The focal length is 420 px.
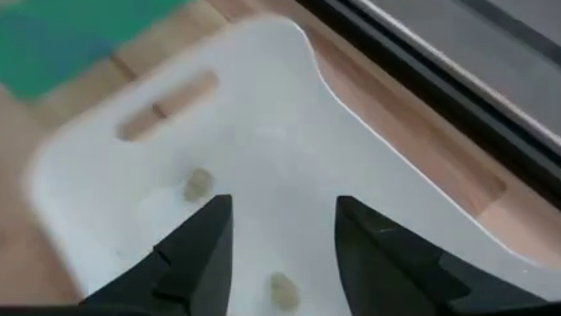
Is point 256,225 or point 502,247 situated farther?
point 256,225

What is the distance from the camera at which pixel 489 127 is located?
248mm

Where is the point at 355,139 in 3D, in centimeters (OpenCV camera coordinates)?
(3.6, -0.9, 21.1)

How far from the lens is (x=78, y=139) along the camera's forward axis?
0.174 metres

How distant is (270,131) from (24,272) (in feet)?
0.520

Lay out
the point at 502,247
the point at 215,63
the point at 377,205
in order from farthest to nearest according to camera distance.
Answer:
1. the point at 377,205
2. the point at 215,63
3. the point at 502,247

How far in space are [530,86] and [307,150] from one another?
1.131 meters

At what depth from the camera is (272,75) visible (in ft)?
0.722

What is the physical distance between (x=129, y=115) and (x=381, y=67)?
176mm

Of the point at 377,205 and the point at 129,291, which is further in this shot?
the point at 377,205

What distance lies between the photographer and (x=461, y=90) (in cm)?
26.3

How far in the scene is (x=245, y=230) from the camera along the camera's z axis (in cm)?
23.0

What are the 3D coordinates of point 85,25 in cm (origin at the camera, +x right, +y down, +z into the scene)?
(-12.8, -8.6, 26.6)

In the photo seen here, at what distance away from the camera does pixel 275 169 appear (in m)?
0.249

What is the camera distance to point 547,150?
0.787 feet

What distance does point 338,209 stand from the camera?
104 millimetres

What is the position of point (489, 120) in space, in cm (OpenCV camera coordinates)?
(12.0, -2.2, 25.0)

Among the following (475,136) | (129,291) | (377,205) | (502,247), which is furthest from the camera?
(475,136)

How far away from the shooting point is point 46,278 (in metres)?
0.220

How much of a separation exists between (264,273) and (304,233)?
0.101 feet

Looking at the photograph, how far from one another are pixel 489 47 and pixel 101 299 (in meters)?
1.374

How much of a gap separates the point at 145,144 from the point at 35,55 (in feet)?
0.381

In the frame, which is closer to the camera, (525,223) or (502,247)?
(502,247)
